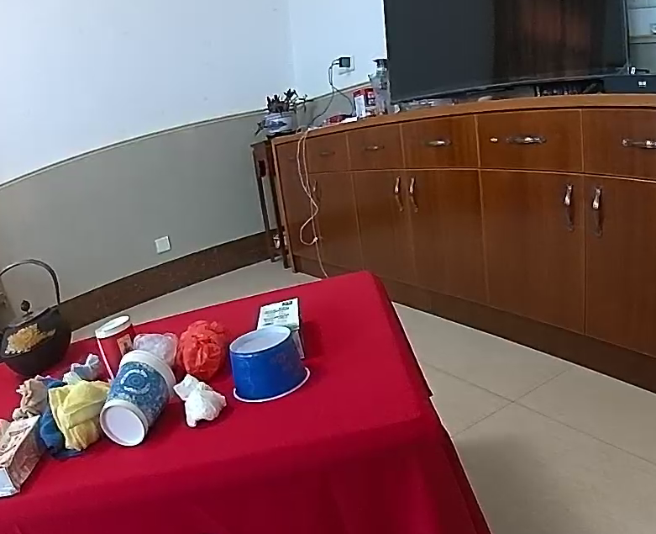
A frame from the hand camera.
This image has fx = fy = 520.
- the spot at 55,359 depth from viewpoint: 813 mm
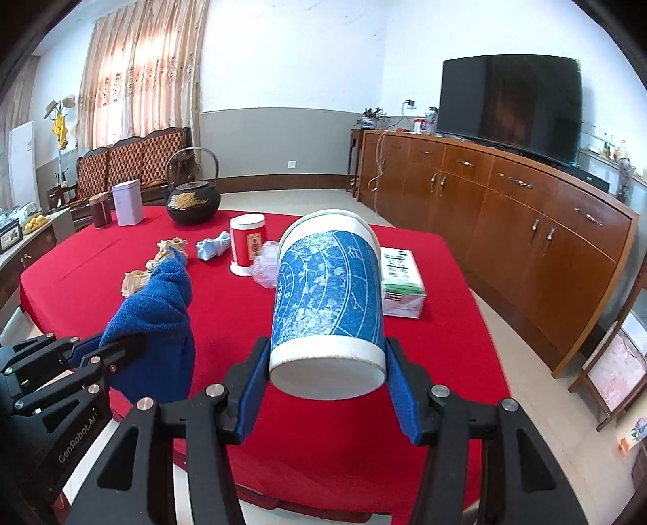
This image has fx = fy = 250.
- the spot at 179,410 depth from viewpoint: 65 mm
